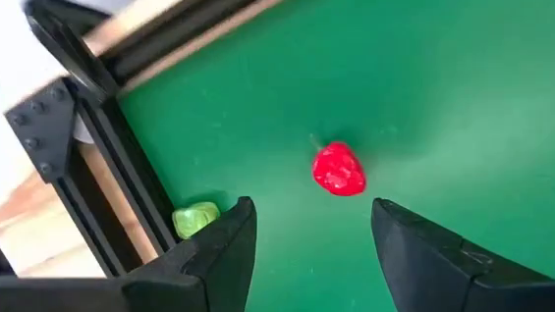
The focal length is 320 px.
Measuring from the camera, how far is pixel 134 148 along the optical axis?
244mm

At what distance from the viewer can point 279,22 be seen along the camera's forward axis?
0.211 meters

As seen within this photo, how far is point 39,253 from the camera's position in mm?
293

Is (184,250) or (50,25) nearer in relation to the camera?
(184,250)

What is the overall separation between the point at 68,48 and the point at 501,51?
0.277 metres

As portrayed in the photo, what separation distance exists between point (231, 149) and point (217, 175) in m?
0.023

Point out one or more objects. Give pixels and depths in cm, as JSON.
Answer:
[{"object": "black frame rail", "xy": [118, 163], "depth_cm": 24.0}]

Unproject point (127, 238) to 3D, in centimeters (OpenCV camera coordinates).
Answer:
(-12.6, 7.0, 26.9)

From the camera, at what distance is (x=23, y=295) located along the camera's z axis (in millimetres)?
36

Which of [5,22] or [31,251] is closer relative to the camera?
[5,22]

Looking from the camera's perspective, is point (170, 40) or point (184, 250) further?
point (170, 40)

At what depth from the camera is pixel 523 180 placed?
20.0 centimetres

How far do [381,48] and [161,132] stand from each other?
17.0cm

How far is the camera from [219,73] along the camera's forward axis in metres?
0.227

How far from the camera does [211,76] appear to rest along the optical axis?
8.99 inches

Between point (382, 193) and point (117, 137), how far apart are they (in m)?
0.196

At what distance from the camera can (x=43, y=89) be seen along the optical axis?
234 millimetres

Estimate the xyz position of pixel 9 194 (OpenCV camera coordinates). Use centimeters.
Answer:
(-23.7, 3.4, 28.5)
